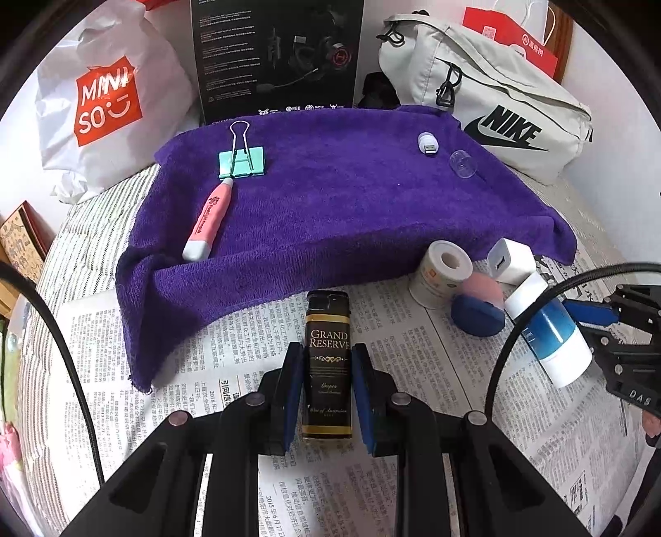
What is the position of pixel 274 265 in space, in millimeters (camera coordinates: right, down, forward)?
(-24, -10, 118)

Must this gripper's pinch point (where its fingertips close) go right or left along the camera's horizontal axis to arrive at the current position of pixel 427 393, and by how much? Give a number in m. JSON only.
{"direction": "right", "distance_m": 0.053}

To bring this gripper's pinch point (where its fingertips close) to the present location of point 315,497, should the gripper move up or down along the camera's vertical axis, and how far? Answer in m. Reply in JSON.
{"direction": "down", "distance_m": 0.061}

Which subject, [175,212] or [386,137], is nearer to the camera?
[175,212]

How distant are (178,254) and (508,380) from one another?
0.219 m

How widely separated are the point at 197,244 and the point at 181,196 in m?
0.064

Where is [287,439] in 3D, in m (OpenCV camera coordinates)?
(-0.012, 0.046, 0.067)

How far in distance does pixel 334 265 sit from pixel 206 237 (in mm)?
86

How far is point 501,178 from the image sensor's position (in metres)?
0.203

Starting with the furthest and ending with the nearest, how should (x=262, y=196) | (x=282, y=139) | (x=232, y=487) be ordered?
(x=282, y=139), (x=262, y=196), (x=232, y=487)

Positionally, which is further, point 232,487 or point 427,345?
point 427,345

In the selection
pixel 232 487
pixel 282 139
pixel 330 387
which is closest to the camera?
pixel 232 487

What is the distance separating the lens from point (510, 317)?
141mm

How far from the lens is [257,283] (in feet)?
0.406

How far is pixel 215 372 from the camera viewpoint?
0.387ft

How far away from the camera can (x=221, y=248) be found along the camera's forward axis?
15.8cm

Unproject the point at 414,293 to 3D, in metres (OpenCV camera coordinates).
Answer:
(0.052, 0.004, 0.143)

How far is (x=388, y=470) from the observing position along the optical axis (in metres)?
0.094

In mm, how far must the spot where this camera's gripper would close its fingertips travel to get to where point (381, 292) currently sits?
49

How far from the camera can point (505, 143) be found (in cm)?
24.6

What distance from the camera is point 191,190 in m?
0.184

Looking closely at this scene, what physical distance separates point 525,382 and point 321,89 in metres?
0.383

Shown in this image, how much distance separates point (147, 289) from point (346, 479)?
12.8 centimetres

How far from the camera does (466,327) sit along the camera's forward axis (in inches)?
5.19

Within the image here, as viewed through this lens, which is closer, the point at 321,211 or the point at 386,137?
the point at 321,211

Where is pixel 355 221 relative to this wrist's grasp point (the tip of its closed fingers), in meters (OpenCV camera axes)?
(0.021, -0.081, 0.044)

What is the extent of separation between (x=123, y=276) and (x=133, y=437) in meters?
0.087
